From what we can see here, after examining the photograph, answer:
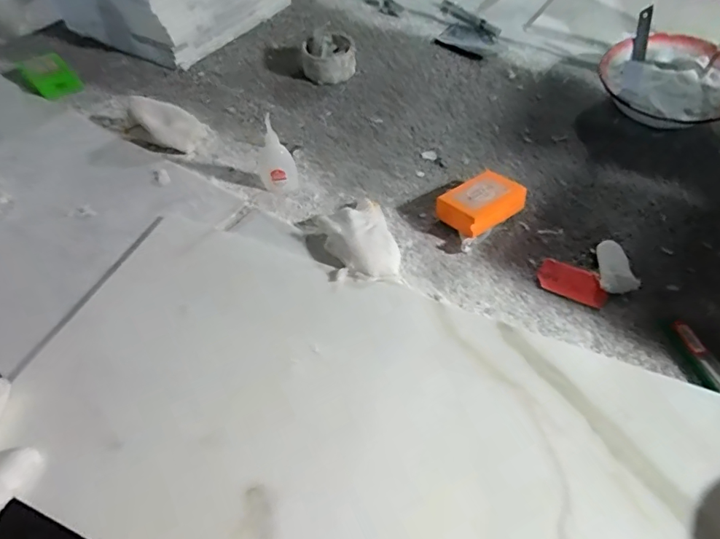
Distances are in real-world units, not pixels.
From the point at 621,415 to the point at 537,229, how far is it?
23.4 centimetres

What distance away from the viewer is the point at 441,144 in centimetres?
65.4

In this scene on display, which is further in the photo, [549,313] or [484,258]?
[484,258]

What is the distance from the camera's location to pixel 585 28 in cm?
83.8

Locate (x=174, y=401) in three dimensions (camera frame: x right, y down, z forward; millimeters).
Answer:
(-163, 116, 416)

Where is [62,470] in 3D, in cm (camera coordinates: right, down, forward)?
(-24.0, 16.2, 38.1)

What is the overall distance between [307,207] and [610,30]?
670 mm

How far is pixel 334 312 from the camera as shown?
0.468m

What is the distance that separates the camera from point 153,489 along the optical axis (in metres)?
0.373

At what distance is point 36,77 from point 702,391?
38.16 inches

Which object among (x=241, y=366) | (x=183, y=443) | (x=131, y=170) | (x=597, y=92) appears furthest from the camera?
(x=597, y=92)

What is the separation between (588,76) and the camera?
2.473 feet

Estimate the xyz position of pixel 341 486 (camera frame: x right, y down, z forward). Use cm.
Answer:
(-1.5, 17.2, 37.4)

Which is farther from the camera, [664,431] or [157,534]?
[664,431]

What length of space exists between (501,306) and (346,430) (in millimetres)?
210

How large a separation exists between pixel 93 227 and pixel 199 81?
0.329 metres

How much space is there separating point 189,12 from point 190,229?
0.436m

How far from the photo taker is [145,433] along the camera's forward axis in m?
0.401

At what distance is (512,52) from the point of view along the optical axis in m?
0.787

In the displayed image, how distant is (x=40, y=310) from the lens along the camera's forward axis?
0.508 meters

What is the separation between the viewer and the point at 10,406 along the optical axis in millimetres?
414

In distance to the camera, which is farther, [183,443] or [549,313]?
[549,313]

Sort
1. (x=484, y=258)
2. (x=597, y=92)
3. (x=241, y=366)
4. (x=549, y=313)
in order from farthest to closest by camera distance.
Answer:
(x=597, y=92) → (x=484, y=258) → (x=549, y=313) → (x=241, y=366)
